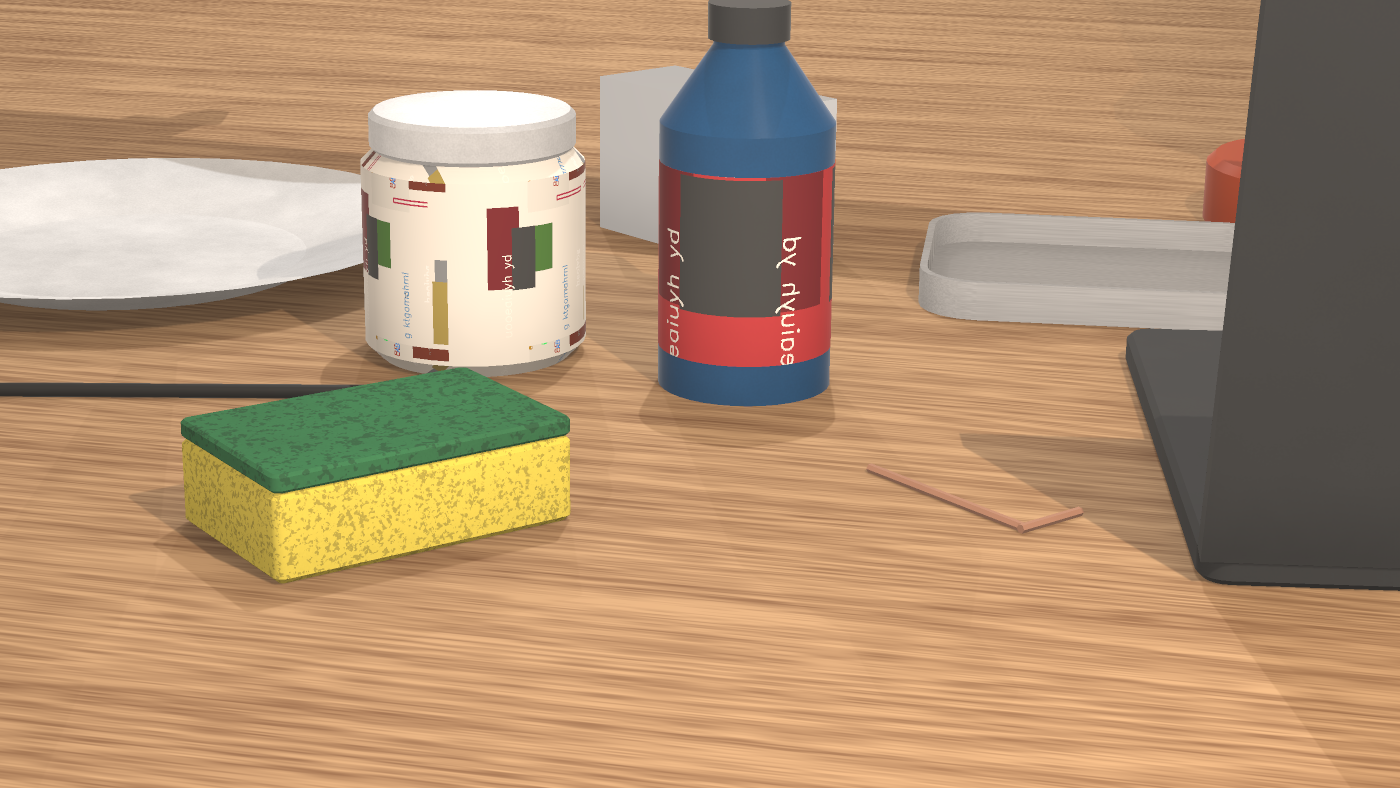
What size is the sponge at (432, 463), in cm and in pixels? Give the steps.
Physical size ≈ 12.2 cm
Edges: (185, 509), (569, 439)
Apparent size = √((569 - 185)² + (509 - 439)²) = 390 px
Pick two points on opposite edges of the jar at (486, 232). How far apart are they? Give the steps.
Physical size ≈ 8.4 cm
Edges: (362, 235), (585, 231)
Apparent size = √((585 - 362)² + (235 - 231)²) = 223 px
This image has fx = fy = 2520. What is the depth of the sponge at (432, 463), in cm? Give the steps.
Distance = focal length × physical size / apparent size = 2520 × 12.2 / 390 = 78.8 cm
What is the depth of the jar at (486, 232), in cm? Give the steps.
Distance = focal length × physical size / apparent size = 2520 × 8.4 / 223 = 94.9 cm
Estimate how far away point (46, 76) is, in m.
1.54
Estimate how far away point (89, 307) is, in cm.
102.9
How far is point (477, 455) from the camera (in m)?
0.78
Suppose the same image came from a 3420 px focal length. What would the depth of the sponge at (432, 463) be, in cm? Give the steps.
Distance = focal length × physical size / apparent size = 3420 × 12.2 / 390 = 107.0 cm
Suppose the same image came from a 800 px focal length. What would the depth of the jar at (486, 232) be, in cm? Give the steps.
Distance = focal length × physical size / apparent size = 800 × 8.4 / 223 = 30.1 cm
